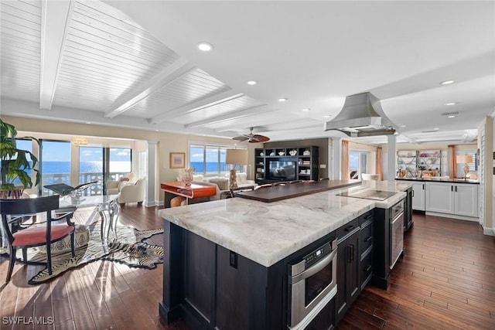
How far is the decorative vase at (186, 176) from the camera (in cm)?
452.0
